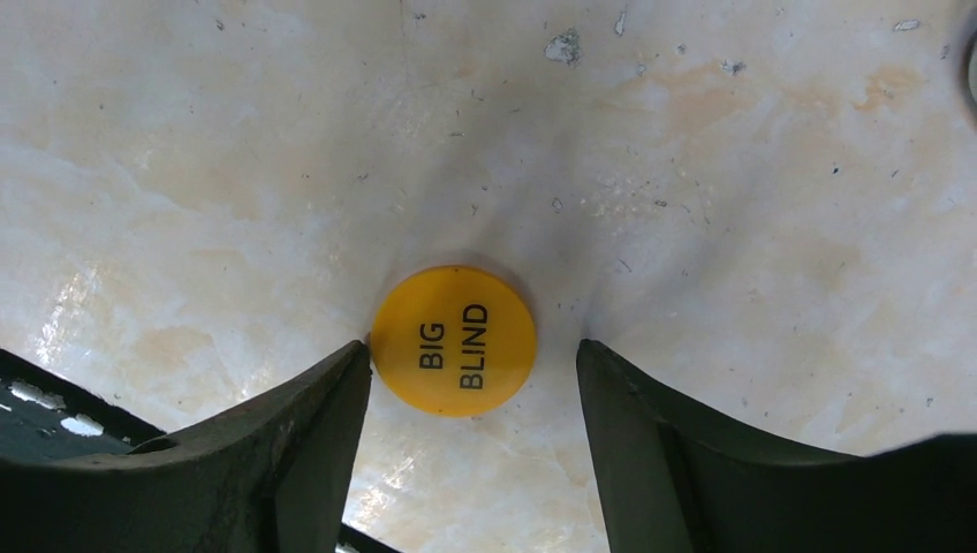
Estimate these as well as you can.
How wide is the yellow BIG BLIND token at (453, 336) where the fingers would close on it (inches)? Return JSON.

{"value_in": 1.9}

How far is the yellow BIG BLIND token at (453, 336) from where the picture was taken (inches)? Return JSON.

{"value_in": 5.7}

